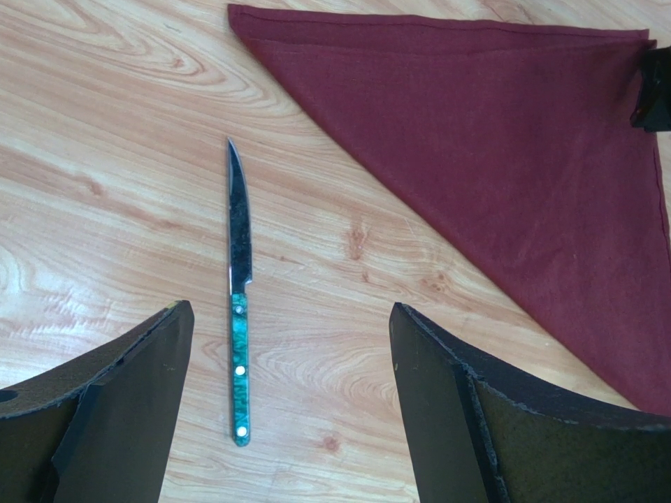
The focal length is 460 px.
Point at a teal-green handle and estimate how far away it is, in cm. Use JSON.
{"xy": [237, 314], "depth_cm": 34.6}
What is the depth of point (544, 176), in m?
0.460
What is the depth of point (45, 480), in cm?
6.2
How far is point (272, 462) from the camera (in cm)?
35.8
